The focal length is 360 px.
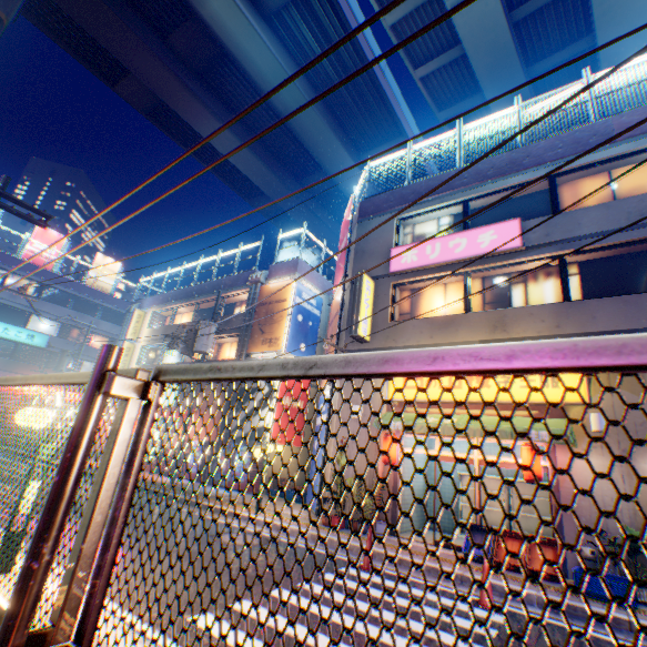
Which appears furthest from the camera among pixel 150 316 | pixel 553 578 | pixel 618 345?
pixel 150 316

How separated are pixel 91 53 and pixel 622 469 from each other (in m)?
36.2

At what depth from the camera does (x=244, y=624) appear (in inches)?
187

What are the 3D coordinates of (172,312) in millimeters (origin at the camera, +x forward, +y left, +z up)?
(29264, 12228, 907)

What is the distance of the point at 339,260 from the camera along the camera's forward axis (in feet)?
58.2

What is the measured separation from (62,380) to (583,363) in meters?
2.61

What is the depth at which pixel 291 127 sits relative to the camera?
26281 mm

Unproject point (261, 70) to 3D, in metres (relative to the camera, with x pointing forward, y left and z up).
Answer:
(22.63, 3.92, 16.09)

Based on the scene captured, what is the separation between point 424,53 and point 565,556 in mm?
24992

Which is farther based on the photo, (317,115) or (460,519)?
(317,115)

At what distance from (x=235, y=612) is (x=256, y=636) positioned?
736 millimetres

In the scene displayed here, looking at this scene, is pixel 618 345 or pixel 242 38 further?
pixel 242 38

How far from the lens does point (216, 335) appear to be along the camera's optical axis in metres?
23.2

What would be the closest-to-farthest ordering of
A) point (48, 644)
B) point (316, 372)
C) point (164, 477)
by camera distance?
point (316, 372) < point (48, 644) < point (164, 477)

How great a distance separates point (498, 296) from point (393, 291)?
366cm

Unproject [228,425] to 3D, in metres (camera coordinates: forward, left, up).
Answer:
(1.30, 0.34, -0.37)

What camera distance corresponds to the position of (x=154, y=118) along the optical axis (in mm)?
29470

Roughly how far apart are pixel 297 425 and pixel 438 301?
426 inches

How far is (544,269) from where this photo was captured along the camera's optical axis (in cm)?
1099

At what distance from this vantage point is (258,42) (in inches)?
831

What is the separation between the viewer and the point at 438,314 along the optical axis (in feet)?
41.1

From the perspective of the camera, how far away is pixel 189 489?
1502 cm

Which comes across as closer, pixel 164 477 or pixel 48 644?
pixel 48 644
